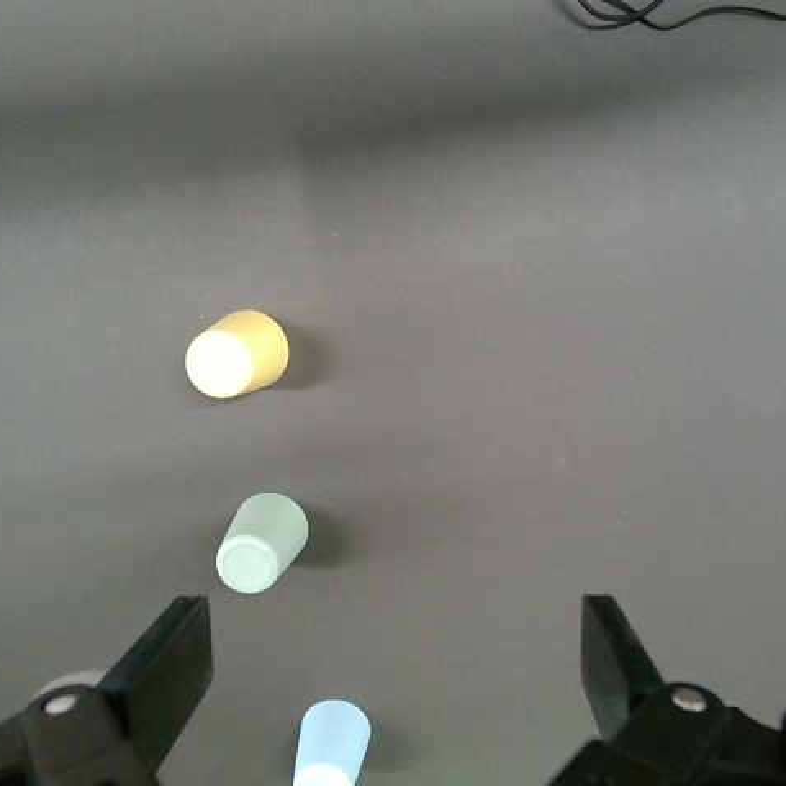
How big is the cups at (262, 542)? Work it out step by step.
Real span ≈ 10.2 cm
Edge pixels: (236, 589), (288, 498)
Span in the image = √((288 - 236)² + (589 - 498)²) = 105 px
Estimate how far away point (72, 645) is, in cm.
67.3
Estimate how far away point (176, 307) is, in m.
0.596
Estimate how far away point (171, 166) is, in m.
0.569
